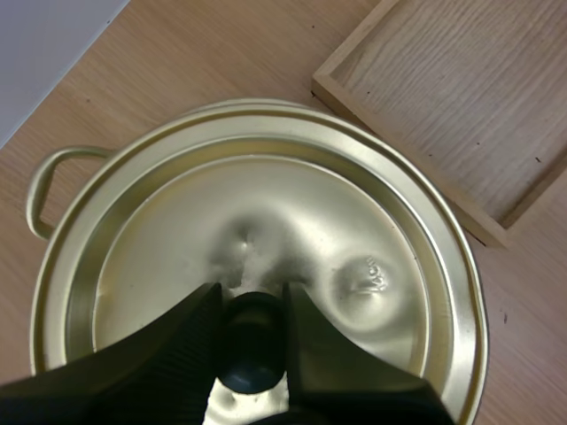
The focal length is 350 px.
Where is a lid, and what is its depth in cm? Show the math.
Position in the image: (246, 195)
Edge pixels: (59, 224), (476, 274)
Apparent span = √((476 − 59)² + (274 − 224)²) = 420 px
Physical span ≈ 16.0 cm
Depth = focal length × physical span / apparent span = 350 × 16.0 / 420 = 13.3 cm
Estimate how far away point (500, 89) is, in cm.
22.3
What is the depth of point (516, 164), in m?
0.221
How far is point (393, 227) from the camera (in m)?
0.139
